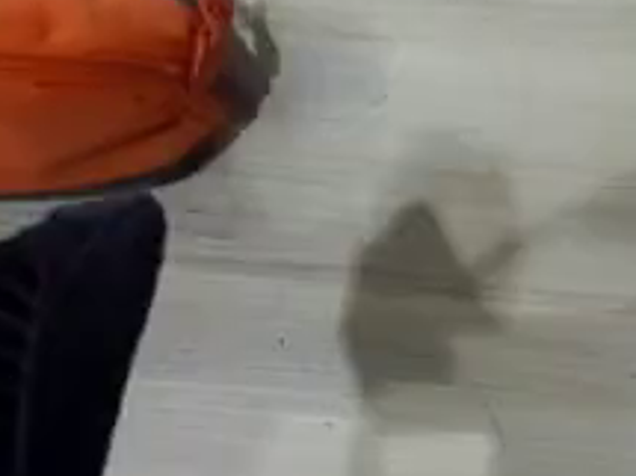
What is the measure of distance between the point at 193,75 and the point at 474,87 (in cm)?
10.3

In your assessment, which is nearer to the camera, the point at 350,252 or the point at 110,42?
the point at 110,42

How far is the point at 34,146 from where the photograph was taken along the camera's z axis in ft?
1.200

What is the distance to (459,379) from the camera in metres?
0.385

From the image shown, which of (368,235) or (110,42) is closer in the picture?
(110,42)

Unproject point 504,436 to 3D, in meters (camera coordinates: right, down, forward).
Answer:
(0.065, 0.069, 0.382)

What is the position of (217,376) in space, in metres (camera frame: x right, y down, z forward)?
(-0.036, 0.050, 0.403)

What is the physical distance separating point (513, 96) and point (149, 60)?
0.425ft

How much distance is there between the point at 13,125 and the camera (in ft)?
1.171

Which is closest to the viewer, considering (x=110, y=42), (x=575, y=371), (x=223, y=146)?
(x=110, y=42)

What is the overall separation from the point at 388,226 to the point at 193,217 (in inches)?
2.87

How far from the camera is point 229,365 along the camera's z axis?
402 millimetres

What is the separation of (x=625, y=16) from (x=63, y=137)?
0.199 m

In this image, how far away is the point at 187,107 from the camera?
361 millimetres

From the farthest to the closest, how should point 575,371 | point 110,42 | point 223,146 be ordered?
point 223,146, point 575,371, point 110,42

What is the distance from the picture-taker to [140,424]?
16.08 inches

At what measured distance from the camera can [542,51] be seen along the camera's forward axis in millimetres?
381

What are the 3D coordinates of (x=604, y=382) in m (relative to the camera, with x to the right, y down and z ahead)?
(0.100, 0.050, 0.375)

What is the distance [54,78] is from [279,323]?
0.395 feet

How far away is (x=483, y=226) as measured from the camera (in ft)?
1.261

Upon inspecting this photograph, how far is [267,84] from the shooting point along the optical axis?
15.79 inches

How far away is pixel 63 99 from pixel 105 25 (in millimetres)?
27

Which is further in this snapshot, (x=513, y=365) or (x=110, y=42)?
(x=513, y=365)
